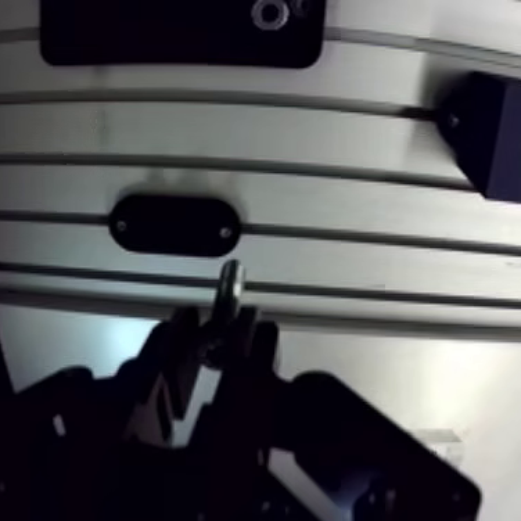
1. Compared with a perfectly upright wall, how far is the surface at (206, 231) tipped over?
about 72 deg
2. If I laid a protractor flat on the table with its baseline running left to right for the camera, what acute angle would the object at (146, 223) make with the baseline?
about 3 deg
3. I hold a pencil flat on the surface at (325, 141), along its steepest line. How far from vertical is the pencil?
about 90 deg
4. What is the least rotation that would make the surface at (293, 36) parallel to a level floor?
about 9 deg
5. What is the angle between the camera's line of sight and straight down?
about 25 deg
